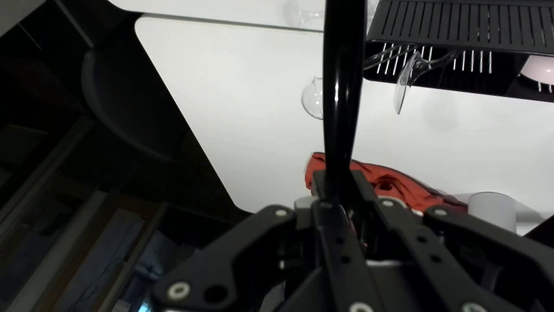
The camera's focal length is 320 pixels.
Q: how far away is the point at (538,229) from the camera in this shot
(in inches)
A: Around 31.7 inches.
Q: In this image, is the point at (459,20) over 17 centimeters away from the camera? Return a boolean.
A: true
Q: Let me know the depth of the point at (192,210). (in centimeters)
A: The point at (192,210) sits about 449.7 centimeters away.
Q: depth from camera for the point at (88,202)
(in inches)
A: It's 174.5 inches away.
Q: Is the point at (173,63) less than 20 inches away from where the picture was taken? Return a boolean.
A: false
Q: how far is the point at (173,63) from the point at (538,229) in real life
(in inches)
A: Straight line: 38.4 inches.
